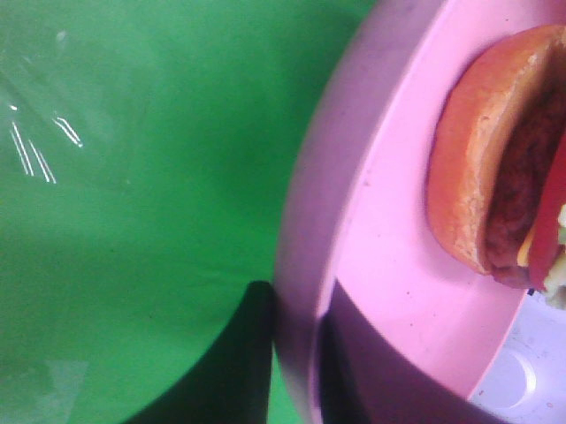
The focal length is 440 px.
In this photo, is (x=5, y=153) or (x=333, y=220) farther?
(x=5, y=153)

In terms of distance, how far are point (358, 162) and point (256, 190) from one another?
170mm

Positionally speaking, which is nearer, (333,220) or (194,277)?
(333,220)

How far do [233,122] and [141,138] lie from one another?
0.05 metres

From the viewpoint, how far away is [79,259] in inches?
7.94

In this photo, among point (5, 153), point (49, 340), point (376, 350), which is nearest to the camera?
point (376, 350)

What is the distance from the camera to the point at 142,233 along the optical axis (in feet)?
0.71

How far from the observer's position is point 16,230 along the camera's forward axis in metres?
0.18

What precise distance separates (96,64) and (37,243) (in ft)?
0.26

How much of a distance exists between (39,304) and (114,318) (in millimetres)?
37

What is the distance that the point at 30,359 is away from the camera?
0.20 meters

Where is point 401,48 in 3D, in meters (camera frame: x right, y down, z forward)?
(0.022, -0.028, 0.084)

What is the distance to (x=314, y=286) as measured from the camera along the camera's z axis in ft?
0.30

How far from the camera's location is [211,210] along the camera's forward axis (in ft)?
0.77

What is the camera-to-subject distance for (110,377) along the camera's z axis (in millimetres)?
236

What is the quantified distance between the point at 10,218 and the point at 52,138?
0.120 ft

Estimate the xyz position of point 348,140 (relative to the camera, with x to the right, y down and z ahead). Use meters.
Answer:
(0.012, -0.011, 0.086)

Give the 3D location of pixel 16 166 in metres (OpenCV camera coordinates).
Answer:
(-0.104, -0.011, 0.174)

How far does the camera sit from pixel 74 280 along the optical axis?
0.20 m

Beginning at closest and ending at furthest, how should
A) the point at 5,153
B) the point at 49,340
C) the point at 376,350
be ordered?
the point at 376,350, the point at 5,153, the point at 49,340

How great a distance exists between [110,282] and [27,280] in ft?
0.12

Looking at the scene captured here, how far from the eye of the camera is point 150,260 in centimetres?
22.4
